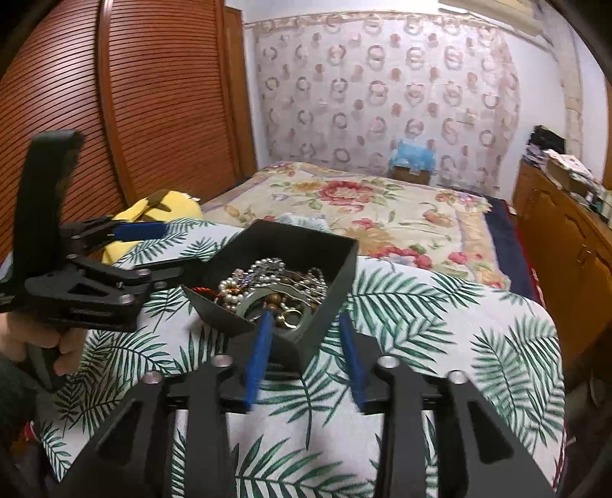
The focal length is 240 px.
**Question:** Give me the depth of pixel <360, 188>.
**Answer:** By my estimate, pixel <360, 188> is 45.8 inches from the camera.

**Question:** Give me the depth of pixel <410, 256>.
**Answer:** By my estimate, pixel <410, 256> is 27.9 inches from the camera.

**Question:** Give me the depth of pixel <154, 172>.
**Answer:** By my estimate, pixel <154, 172> is 32.2 inches from the camera.

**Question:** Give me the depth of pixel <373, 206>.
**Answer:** By my estimate, pixel <373, 206> is 40.0 inches from the camera.

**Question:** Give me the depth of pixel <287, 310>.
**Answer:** By my estimate, pixel <287, 310> is 9.1 inches from the camera.

